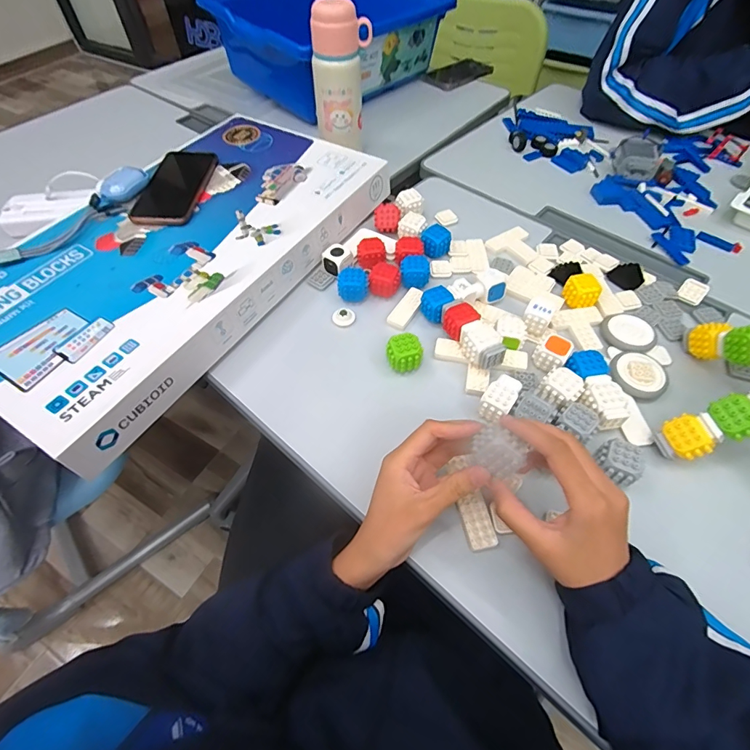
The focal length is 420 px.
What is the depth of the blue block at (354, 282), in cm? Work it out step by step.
Endpoints: (352, 266), (352, 303)
Real size ≈ 4.7 cm
Size in the image = 303 - 266 = 37 px
Depth = focal length * real size / size in the image = 420 * 4.7 / 37 = 53.4 cm
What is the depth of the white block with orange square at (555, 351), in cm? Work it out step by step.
Endpoints: (563, 337), (540, 370)
Real size ≈ 4.5 cm
Size in the image = sqrt((563 - 540)^2 + (370 - 337)^2) = 40 px
Depth = focal length * real size / size in the image = 420 * 4.5 / 40 = 47.2 cm
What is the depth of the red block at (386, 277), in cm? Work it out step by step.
Endpoints: (384, 261), (384, 298)
Real size ≈ 4.7 cm
Size in the image = 298 - 261 = 37 px
Depth = focal length * real size / size in the image = 420 * 4.7 / 37 = 53.4 cm
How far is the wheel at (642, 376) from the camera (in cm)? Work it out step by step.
Endpoints: (611, 376), (668, 376)
Real size ≈ 6.1 cm
Size in the image = 668 - 611 = 57 px
Depth = focal length * real size / size in the image = 420 * 6.1 / 57 = 44.9 cm
